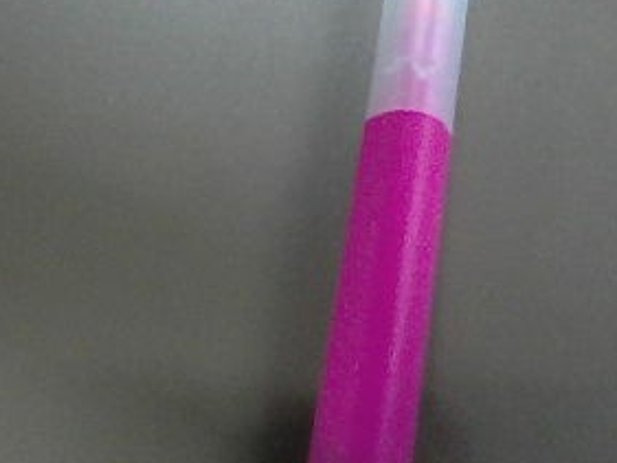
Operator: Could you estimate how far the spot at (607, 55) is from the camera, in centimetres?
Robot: 19.2
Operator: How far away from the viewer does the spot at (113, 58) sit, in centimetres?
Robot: 18.6
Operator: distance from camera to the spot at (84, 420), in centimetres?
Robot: 16.7
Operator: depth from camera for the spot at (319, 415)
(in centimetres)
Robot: 16.1
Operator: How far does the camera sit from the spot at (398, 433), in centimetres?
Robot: 15.8
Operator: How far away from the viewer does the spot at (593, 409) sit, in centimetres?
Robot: 17.2
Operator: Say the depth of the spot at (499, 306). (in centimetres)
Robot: 17.6
